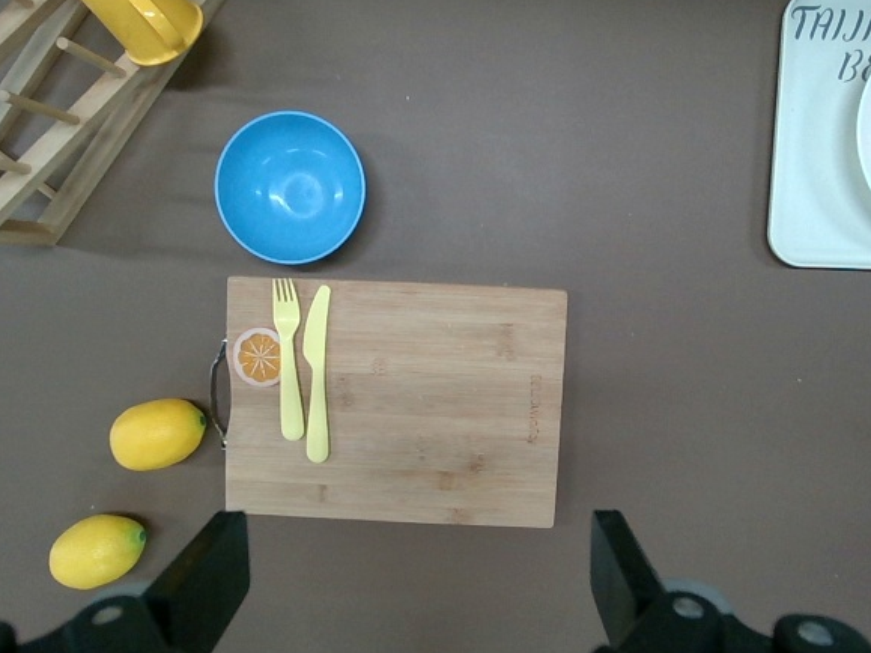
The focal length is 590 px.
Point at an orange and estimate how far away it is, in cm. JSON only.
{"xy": [257, 348], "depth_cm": 56.4}
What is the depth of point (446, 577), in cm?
59.2
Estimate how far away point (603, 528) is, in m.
0.14
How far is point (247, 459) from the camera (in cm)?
57.5
